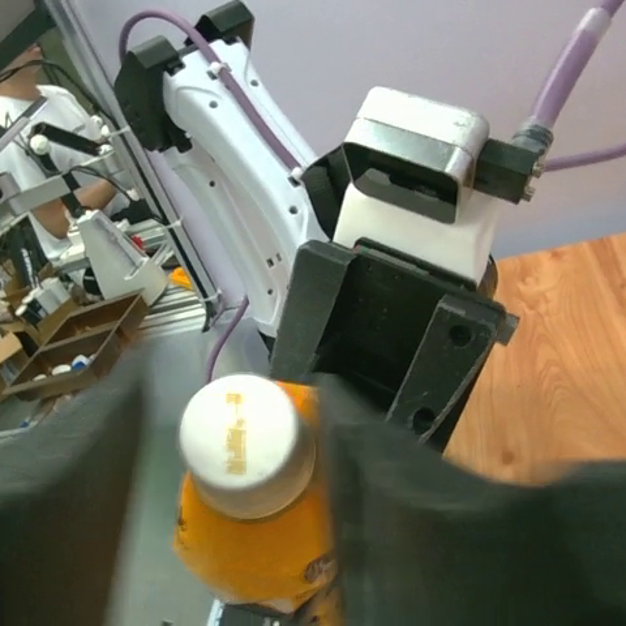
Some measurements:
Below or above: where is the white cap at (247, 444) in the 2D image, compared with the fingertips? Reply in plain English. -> In the 2D image, the white cap at (247, 444) is below the fingertips.
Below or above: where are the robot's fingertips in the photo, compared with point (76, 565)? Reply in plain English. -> The robot's fingertips appear above point (76, 565) in the photo.
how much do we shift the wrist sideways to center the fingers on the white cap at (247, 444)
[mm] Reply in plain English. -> 5 millimetres right or so.
